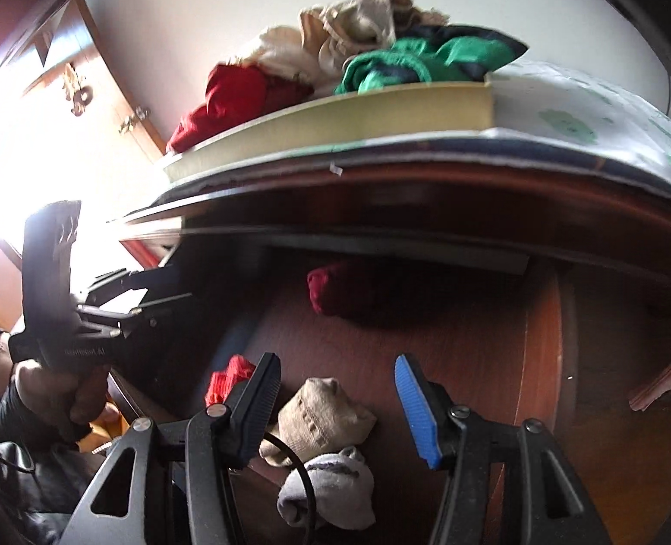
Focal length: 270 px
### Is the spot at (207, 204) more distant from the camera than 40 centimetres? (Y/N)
N

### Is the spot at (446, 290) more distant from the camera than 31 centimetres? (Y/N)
N

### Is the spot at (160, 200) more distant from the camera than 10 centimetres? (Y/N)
Y

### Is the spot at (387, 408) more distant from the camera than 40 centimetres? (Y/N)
N

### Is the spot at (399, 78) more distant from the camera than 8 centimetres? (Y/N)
Y

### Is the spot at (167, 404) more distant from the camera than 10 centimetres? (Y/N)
Y

